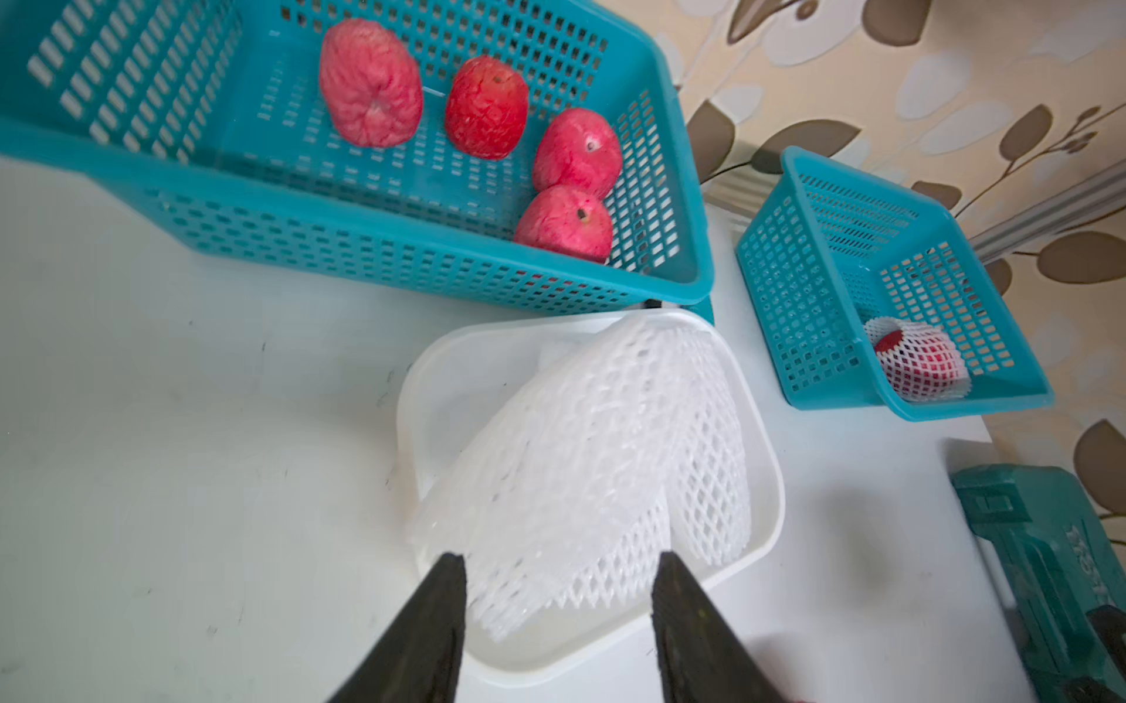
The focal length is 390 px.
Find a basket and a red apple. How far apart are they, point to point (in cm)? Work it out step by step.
Basket: pixel (854, 250), depth ≈ 54.4 cm
Red apple: pixel (565, 223), depth ≈ 26.8 cm
Difference across the image ≈ 40.6 cm
Depth difference = 54.4 - 26.8 = 27.6 cm
Distance = sqrt(difference across the image^2 + depth difference^2) = sqrt(40.6^2 + 27.6^2) = 49.1 cm
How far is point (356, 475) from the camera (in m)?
0.226
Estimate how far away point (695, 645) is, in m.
0.067
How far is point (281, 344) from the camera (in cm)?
23.4
